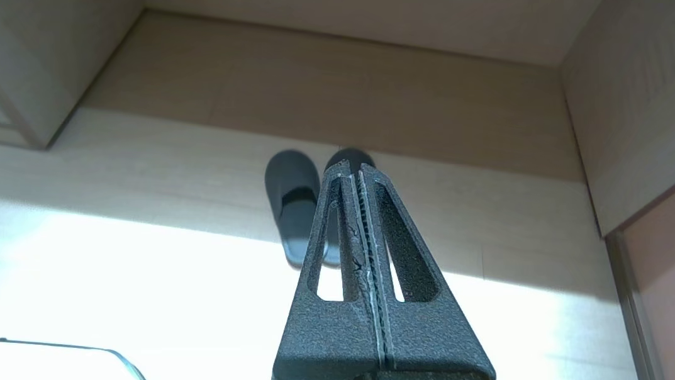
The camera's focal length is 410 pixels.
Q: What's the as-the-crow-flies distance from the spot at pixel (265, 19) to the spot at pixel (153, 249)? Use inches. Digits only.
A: 27.6
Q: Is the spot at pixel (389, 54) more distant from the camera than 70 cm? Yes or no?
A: Yes.
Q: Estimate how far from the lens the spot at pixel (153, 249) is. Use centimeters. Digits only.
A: 74.5
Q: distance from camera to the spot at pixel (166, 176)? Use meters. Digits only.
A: 0.833
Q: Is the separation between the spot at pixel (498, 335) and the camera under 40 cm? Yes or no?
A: No.
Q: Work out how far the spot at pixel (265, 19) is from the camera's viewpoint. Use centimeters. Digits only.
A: 111.0
